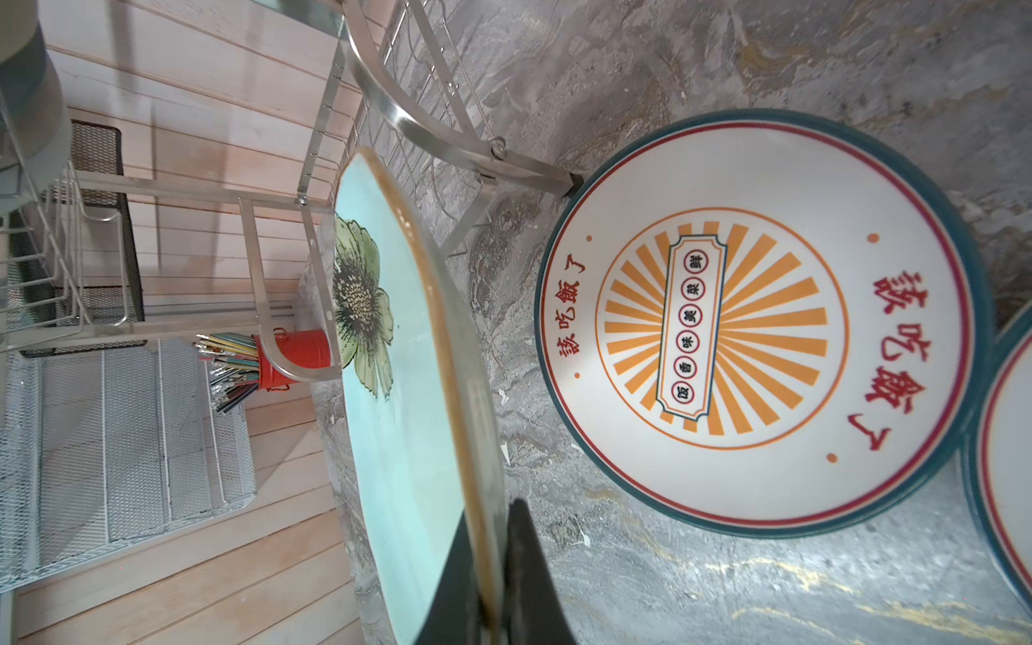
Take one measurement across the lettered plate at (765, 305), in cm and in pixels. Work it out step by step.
Actual span ~ 18.8 cm
Edge pixels: (729, 532), (796, 113)
Apparent span = sqrt((796 - 729)**2 + (532 - 113)**2) = 424 px
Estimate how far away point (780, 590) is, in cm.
18.8
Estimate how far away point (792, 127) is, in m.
0.157
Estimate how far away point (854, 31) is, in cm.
15.6
